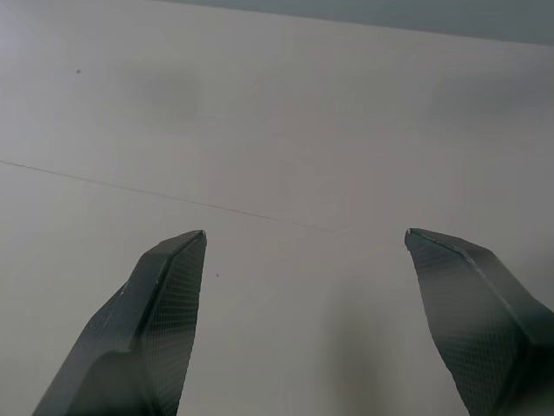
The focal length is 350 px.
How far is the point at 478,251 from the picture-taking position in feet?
0.24

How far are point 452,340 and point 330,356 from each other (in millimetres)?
85

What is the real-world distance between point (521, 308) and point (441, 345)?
0.02m

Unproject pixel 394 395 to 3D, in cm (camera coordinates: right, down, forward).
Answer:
(4.7, 7.5, 13.7)

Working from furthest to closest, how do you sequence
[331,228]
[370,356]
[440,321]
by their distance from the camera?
[331,228] > [370,356] > [440,321]

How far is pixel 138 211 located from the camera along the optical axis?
0.710 feet

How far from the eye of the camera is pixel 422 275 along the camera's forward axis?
0.298 ft

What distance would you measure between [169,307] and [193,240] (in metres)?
0.02

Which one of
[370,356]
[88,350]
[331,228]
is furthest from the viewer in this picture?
[331,228]

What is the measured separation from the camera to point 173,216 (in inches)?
8.42

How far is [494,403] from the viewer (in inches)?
2.52

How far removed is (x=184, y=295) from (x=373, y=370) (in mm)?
104

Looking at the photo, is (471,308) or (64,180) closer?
(471,308)

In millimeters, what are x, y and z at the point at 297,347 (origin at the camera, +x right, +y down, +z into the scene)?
(9, 62, 153)

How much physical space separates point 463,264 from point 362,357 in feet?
0.31

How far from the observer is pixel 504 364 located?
6.2 cm

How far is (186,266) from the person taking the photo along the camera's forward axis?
0.08 meters

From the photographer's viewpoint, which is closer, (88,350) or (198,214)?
(88,350)

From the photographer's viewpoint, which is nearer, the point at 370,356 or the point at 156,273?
the point at 156,273

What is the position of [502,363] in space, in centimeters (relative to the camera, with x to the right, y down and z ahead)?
(4.1, 2.8, 6.3)

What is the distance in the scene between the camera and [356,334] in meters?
0.16

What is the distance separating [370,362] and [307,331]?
30 mm

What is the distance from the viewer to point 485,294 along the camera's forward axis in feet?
0.22
